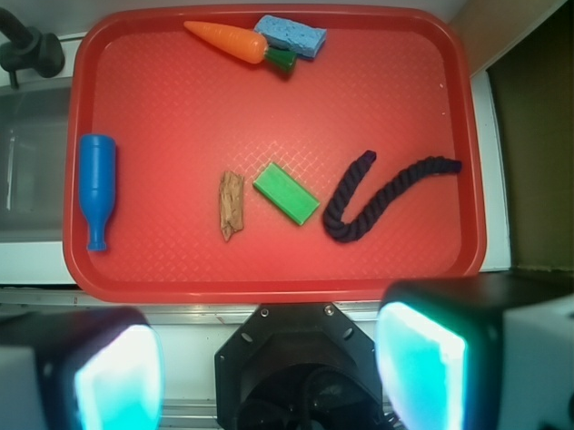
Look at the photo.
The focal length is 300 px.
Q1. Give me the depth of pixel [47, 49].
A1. Depth: 271 mm.

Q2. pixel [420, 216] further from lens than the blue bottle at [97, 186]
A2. yes

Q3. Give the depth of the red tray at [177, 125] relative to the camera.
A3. 293 mm or so.

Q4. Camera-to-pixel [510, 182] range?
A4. I'd estimate 317 mm.

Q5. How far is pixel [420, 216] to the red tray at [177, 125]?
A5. Roughly 260 mm.

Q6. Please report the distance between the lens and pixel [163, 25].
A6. Pixel [163, 25] sits about 296 mm away.

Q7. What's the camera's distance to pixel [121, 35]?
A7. Estimated at 295 mm.

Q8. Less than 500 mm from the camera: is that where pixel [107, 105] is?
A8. yes

